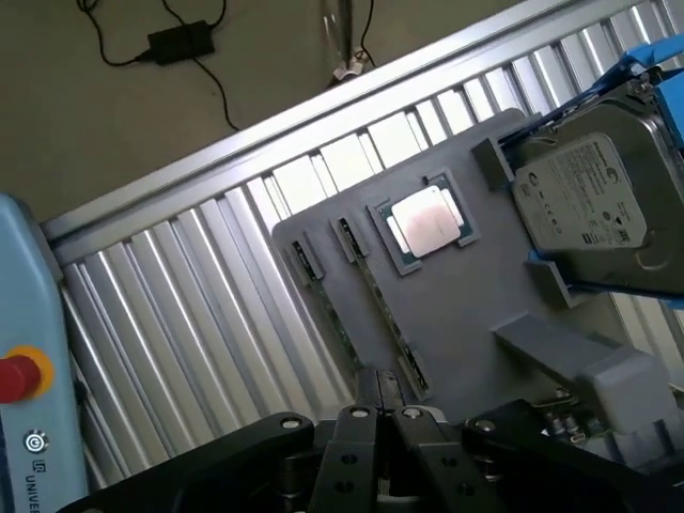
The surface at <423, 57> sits 0.31 m from the camera.
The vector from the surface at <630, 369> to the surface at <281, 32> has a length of 1.19 m.
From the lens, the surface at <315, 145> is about 0.32 m away.
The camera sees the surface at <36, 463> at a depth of 0.29 m.
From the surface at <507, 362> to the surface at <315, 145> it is 0.22 m.
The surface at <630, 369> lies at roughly 0.18 m from the camera.
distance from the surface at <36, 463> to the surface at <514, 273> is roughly 0.36 m
